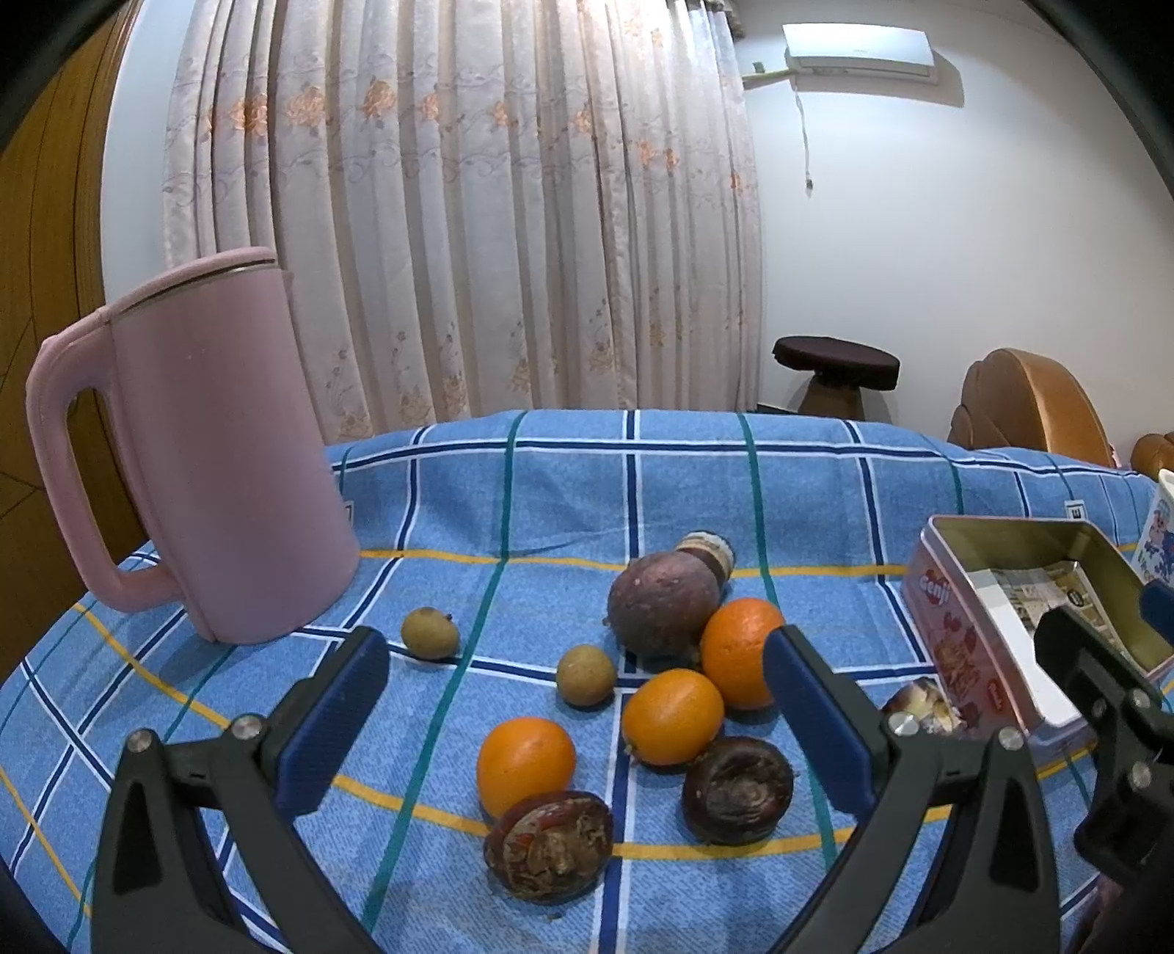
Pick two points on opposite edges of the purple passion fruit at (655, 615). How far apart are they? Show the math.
Actual size: about 5.0 cm
Edges: (636, 655), (686, 552)
Size in the image = sqrt((686 - 636)^2 + (655 - 552)^2) = 114 px
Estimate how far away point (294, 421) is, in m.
0.214
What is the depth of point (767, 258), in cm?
201.0
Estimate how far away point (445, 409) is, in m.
1.015
